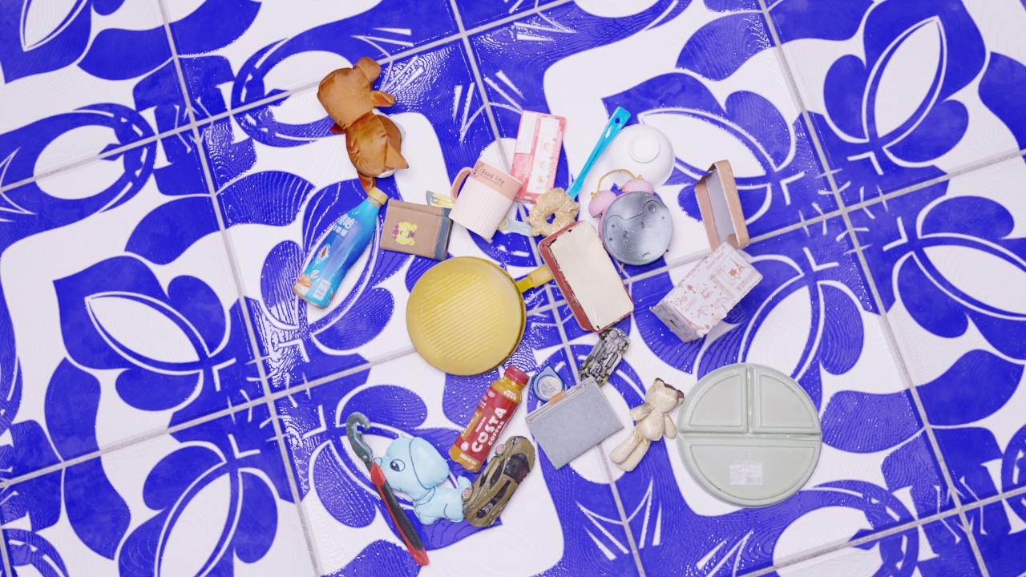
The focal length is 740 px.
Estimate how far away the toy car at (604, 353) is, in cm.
118.6
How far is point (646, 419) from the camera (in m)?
1.130
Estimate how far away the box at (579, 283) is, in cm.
115.5
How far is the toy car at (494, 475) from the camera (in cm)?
115.7
